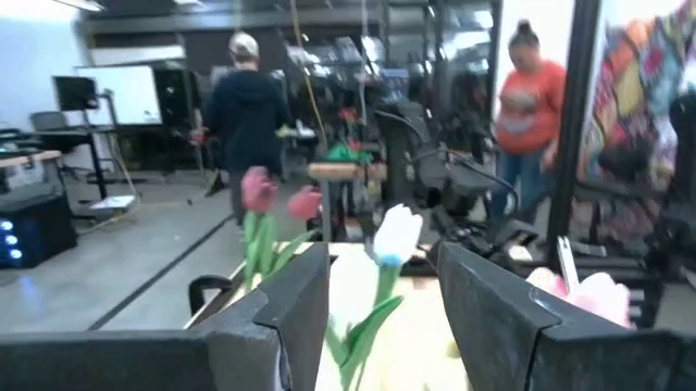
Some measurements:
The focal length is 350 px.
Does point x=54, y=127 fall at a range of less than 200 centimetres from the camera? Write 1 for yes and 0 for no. 0
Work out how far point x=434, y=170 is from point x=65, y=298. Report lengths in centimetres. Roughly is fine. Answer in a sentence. The 3D distance between point x=434, y=170 and point x=65, y=298 comes to 281 centimetres.
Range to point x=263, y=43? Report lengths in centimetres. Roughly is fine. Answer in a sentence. The estimated depth of point x=263, y=43 from the camera is 472 centimetres.
